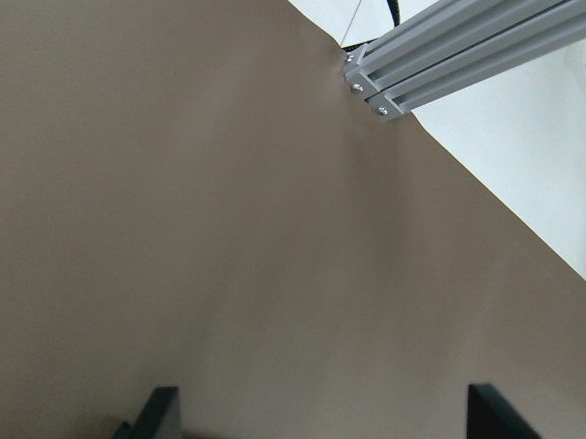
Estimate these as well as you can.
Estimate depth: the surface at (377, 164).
0.420 m
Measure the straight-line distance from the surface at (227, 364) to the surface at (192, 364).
0.025 m
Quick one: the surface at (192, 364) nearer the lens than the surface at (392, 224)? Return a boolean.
true
